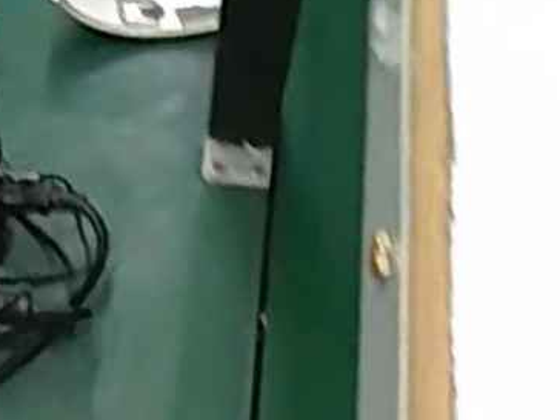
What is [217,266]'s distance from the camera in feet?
2.24

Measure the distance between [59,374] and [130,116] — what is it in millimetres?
177

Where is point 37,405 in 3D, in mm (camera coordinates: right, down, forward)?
(-128, 103, 619)

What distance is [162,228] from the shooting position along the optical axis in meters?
0.69

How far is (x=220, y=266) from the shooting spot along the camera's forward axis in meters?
0.68

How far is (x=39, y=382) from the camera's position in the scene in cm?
62.4

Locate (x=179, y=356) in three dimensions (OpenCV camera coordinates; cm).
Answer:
(-5.6, 8.0, 64.5)

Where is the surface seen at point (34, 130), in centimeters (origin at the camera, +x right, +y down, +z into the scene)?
(-15.3, -5.0, 72.2)

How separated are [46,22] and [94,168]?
0.361 ft

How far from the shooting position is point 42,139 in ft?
2.36

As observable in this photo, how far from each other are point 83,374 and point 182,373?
53 millimetres

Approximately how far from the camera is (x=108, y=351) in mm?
637

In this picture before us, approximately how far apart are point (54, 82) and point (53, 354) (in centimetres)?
19.5

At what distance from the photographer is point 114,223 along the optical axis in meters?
0.69

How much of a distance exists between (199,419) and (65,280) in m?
0.10

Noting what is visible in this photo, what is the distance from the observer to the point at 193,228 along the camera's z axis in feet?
2.28

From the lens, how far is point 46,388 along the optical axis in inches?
24.51
